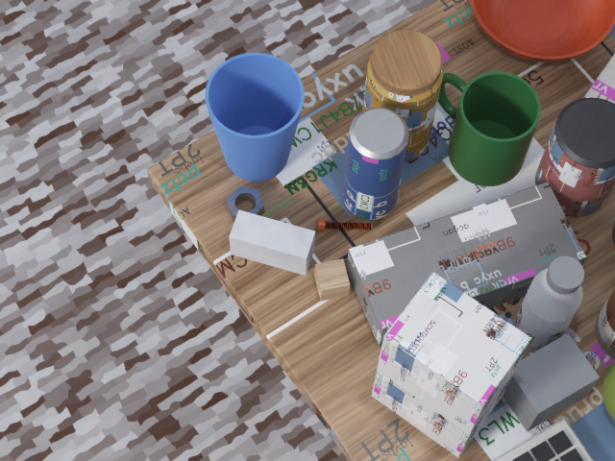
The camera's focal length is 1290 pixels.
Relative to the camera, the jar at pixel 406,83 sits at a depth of 1160 mm.
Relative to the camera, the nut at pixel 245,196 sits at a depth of 1257 mm.
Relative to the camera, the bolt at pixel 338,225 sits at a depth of 1247 mm.
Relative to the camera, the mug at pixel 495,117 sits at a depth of 1297 mm.
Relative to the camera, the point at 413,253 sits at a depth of 1191 mm.
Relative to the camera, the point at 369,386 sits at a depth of 1188 mm.
